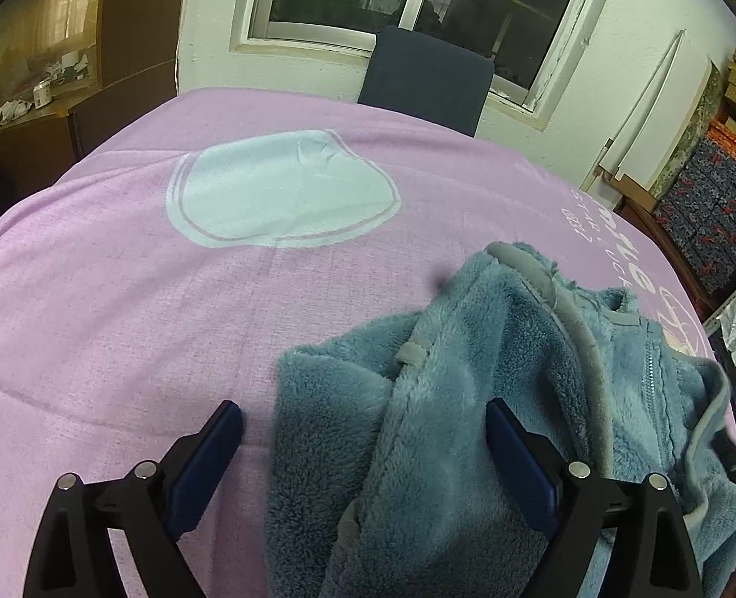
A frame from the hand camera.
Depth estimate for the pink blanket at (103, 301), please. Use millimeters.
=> approximately 127 mm
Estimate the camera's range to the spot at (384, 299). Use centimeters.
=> approximately 17.3 cm
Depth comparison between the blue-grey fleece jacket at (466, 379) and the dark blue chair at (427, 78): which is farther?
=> the dark blue chair
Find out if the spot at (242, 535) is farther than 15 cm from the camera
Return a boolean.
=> false
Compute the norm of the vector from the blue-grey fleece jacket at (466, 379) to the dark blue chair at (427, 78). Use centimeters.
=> approximately 106.1 cm
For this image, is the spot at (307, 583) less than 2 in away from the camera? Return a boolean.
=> false
